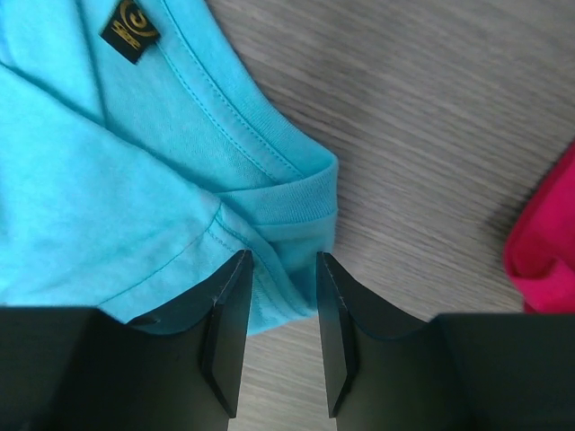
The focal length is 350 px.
How far does the TCP still need to travel forward to reach the level of the turquoise t-shirt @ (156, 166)? Reply in plain English. Close to 2.3 cm.
Compared with the jaws, is the turquoise t-shirt on the left or the right? Reply in plain English. My answer: left.
Where does the cloth @ (540, 251) sit, left or right, with respect to the gripper? Reply in plain English. Easy: right.
